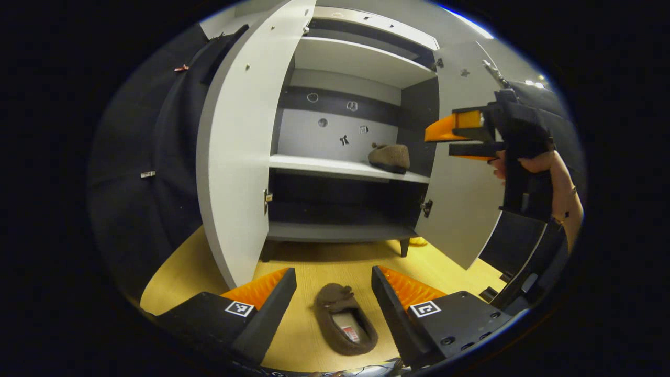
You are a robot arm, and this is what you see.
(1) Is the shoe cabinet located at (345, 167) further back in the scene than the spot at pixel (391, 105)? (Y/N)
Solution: N.
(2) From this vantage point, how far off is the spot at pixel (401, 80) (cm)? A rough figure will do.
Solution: Depth: 53 centimetres.
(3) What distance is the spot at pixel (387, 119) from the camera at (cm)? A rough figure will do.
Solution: Depth: 66 centimetres.
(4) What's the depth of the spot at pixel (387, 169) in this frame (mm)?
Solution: I'd say 452 millimetres.
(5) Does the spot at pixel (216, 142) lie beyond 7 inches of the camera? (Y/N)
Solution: N.
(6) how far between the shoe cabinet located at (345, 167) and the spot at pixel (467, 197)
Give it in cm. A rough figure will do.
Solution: I get 33 centimetres.
